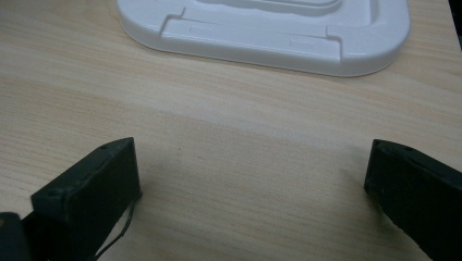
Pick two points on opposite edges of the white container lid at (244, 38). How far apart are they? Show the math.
Actual size ≈ 14.6 cm
Edge pixels: (133, 38), (405, 38)
Size in pixels = 405 − 133 = 272 px
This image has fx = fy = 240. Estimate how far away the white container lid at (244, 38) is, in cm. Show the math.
Distance from the camera = focal length × actual size ÷ size in pixels = 240 × 14.6 ÷ 272 = 12.9 cm
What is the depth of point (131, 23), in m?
0.129
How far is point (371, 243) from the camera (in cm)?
8.8
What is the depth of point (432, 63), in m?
0.129
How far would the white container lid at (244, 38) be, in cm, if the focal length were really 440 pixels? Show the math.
Distance from the camera = focal length × actual size ÷ size in pixels = 440 × 14.6 ÷ 272 = 23.6 cm
